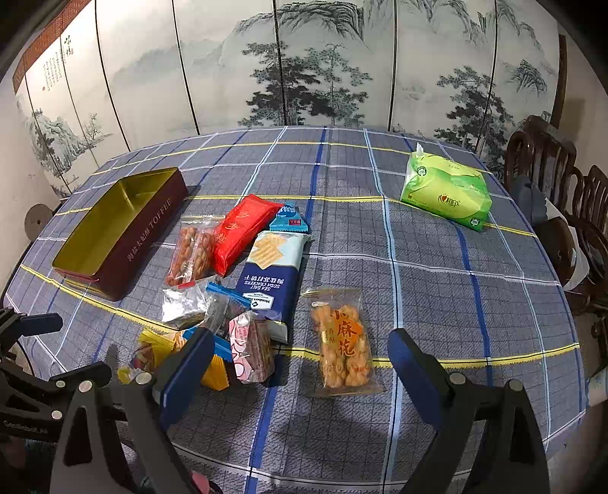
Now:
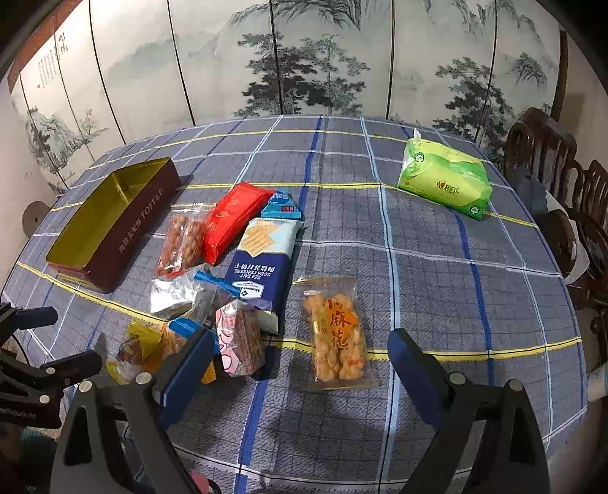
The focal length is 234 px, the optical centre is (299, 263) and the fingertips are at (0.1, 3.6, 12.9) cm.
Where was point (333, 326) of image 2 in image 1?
[340, 335]
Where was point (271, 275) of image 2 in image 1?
[281, 287]
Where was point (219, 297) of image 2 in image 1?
[231, 308]
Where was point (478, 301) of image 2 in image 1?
[477, 311]
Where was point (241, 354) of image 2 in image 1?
[253, 362]
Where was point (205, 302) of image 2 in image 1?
[218, 313]
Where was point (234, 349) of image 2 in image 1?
[247, 357]
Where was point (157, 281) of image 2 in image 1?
[169, 291]
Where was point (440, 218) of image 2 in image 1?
[442, 230]
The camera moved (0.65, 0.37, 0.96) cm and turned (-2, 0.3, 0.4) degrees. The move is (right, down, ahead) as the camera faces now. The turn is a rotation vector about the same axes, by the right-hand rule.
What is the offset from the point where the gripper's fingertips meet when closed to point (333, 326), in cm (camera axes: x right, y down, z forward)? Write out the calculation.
Match in image 1: (340, 335)
Lens distortion: small
With the camera's turn undone = (340, 335) rotated by (2, -0.3, -0.4) degrees = (339, 326)
Shift in x = 339 − 333 = 6 px, too small to triangulate
Depth ≈ 16.8 cm
Right of the camera ≈ 2.5 cm
Down from the camera ≈ 4.7 cm
Offset = (right, down, depth) − fingertips = (2.5, 4.7, 16.8) − (0.1, 3.6, 12.9) = (2.4, 1.1, 3.9) cm
Is that point where the fingertips would close? no
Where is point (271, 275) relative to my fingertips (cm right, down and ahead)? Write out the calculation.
Match in image 1: (281, 287)
Lens distortion: small
With the camera's turn undone = (281, 287) rotated by (2, -0.3, -0.4) degrees = (280, 279)
Shift in x = 280 − 271 = 9 px, too small to triangulate
Depth ≈ 20.2 cm
Right of the camera = (x − centre x) × depth / focal length = (271 − 299) × 20.2 / 234 = -2.4 cm
Down from the camera = (y − centre y) × depth / focal length = (275 − 263) × 20.2 / 234 = 1.0 cm
Offset = (right, down, depth) − fingertips = (-2.4, 1.0, 20.2) − (0.1, 3.6, 12.9) = (-2.5, -2.6, 7.3) cm
Is that point where the fingertips would close? no
